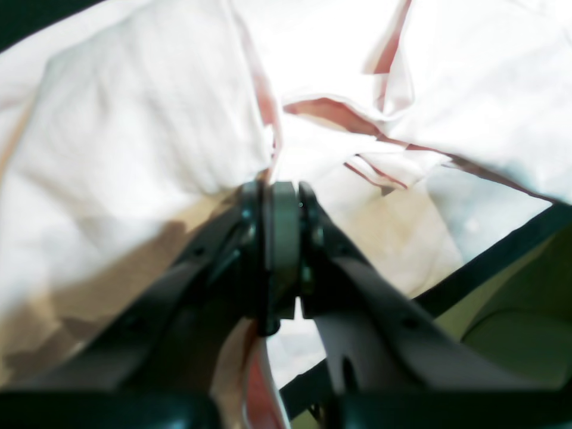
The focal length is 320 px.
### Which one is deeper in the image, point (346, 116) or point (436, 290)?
point (436, 290)

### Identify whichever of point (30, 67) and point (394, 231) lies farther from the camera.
point (394, 231)

